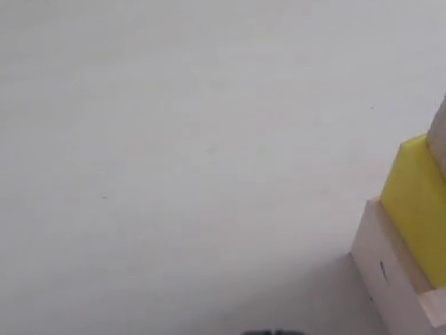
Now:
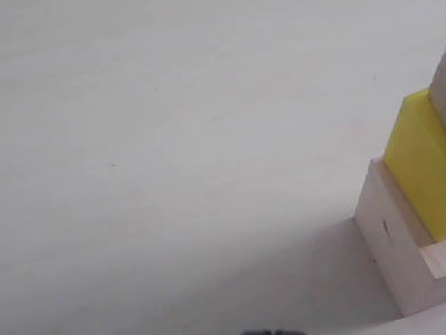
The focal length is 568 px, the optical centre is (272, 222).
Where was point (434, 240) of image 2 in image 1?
[433, 286]
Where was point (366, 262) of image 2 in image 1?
[363, 300]
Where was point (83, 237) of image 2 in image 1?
[75, 272]
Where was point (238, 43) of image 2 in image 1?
[234, 72]
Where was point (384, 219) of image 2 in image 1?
[381, 260]
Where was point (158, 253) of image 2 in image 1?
[150, 289]
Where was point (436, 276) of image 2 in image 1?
[434, 324]
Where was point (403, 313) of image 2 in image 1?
out of view
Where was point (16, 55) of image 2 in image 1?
[10, 82]
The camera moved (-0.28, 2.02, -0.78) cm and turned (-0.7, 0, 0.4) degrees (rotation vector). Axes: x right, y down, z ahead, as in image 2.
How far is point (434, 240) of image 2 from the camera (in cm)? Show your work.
Match in image 1: (433, 286)
Lens distortion: small
Corrected for the turn = (433, 286) rotated by (0.7, 0, -0.4) degrees = (433, 278)
Disparity in y = 278 - 240 = 38 px
Pixels from centre = 278 - 222 = 56 px
Depth = (focal length * move down - pixels from centre * move ahead) / disparity = (568 * 2.02 - 56 * (-0.78)) / 38 = (1147.36 - (-43.68)) / 38 = 1191.04 / 38 = 31.3 cm
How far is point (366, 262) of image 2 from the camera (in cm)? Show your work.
Match in image 1: (363, 300)
Lens distortion: small
Corrected for the turn = (363, 300) rotated by (0.7, 0, -0.4) degrees = (363, 292)
Disparity in y = 292 - 262 = 30 px
Pixels from centre = 292 - 222 = 70 px
Depth = (focal length * move down - pixels from centre * move ahead) / disparity = (568 * 2.02 - 70 * (-0.78)) / 30 = (1147.36 - (-54.6)) / 30 = 1201.96 / 30 = 40.1 cm
